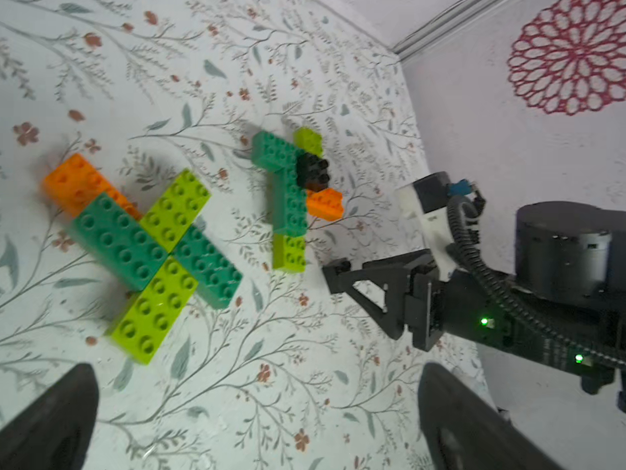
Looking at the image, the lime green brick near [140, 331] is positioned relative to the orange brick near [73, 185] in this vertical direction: down.
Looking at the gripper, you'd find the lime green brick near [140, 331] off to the left in this shot.
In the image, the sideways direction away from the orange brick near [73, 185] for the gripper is right.
